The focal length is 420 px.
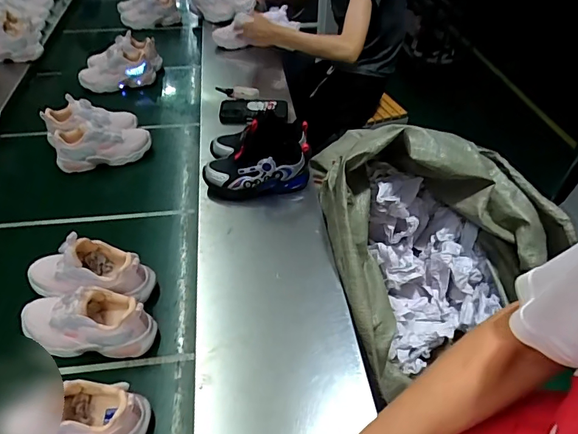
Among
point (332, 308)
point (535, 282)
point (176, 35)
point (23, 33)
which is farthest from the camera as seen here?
point (176, 35)

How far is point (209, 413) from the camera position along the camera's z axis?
56.5 centimetres

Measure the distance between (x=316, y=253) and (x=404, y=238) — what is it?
0.21 m

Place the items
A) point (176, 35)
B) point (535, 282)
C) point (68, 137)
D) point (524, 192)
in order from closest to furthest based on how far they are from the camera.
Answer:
point (535, 282) → point (524, 192) → point (68, 137) → point (176, 35)

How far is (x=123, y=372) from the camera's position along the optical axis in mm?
617

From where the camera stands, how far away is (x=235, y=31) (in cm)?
119.9

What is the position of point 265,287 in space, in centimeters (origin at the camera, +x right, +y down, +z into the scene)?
(-3.9, 11.7, 69.6)

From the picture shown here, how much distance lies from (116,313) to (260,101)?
2.034 ft

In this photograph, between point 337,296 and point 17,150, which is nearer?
point 337,296

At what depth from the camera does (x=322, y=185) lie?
0.86 m

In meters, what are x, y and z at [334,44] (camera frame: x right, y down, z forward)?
(0.111, -0.424, 1.036)

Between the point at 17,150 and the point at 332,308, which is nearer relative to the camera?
the point at 332,308

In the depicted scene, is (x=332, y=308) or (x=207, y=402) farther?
(x=332, y=308)

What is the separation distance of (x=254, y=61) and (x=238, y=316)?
816mm

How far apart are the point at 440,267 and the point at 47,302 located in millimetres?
689

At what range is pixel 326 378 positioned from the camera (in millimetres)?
591

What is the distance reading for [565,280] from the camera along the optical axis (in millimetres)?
310

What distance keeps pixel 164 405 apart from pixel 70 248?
268 millimetres

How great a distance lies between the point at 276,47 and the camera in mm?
1238

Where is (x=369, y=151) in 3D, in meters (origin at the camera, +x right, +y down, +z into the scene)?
(0.134, -0.109, 0.709)

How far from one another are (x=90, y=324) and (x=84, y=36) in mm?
1230

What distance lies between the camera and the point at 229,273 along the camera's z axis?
71.0 cm

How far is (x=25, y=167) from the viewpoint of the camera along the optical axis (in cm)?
101.8
